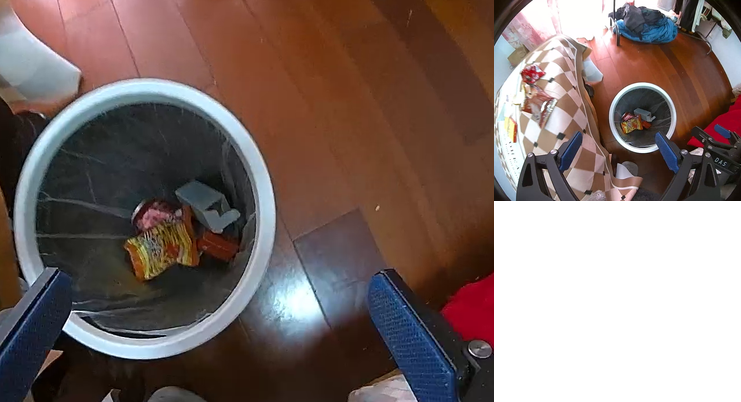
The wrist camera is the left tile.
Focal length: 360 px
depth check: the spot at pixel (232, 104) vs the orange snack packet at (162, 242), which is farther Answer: The spot at pixel (232, 104)
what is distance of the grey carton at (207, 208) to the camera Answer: Roughly 435 mm
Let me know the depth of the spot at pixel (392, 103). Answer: Roughly 577 mm
